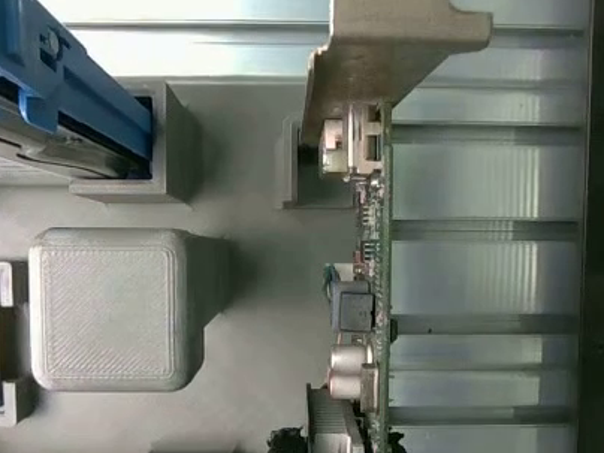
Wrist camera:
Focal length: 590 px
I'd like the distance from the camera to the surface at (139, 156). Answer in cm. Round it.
About 19 centimetres
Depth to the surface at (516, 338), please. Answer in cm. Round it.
About 25 centimetres
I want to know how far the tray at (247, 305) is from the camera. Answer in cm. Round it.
About 24 centimetres
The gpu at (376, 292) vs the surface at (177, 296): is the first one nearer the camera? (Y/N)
N
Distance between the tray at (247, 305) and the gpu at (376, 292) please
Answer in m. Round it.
About 0.12 metres
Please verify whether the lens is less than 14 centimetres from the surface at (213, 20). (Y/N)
N
